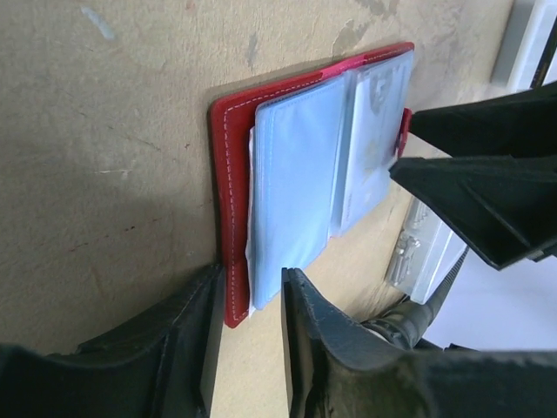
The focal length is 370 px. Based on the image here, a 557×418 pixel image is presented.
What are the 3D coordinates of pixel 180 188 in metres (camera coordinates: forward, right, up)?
(0.121, -0.032, 0.007)

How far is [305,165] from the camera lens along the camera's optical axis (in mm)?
163

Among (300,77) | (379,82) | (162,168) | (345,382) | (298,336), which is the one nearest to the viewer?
(345,382)

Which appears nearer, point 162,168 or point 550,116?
point 162,168

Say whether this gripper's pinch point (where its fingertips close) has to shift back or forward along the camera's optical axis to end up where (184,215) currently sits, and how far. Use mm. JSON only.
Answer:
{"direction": "back", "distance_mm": 21}

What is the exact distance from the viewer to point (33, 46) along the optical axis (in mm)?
75

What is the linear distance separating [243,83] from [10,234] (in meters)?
0.082

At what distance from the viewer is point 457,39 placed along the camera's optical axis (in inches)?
11.84

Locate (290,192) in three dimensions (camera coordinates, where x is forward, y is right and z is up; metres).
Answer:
(0.160, 0.005, 0.007)

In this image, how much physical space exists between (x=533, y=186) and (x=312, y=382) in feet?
0.568

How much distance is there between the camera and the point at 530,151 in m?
0.233

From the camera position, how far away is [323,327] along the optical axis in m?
0.084

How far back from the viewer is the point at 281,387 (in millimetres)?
268

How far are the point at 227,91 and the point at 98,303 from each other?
7.8 cm

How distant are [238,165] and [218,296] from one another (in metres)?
0.050

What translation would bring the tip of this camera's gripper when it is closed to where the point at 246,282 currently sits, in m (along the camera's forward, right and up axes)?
(0.013, -0.003, -0.006)

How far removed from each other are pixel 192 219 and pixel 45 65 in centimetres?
6.6

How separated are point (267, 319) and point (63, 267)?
13.1 centimetres

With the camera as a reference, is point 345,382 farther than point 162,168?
No

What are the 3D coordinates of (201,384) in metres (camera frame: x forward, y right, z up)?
(0.106, -0.022, -0.051)

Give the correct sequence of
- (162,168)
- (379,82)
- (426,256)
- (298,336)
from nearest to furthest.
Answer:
(298,336) < (162,168) < (379,82) < (426,256)

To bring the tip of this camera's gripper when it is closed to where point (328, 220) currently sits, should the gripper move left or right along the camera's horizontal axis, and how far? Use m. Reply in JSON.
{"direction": "right", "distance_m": 0.039}

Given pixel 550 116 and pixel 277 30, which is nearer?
pixel 277 30

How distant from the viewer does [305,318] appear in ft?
0.294

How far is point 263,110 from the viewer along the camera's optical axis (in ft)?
0.419

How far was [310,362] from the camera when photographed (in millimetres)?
71

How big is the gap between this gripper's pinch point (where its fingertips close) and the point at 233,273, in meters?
0.010
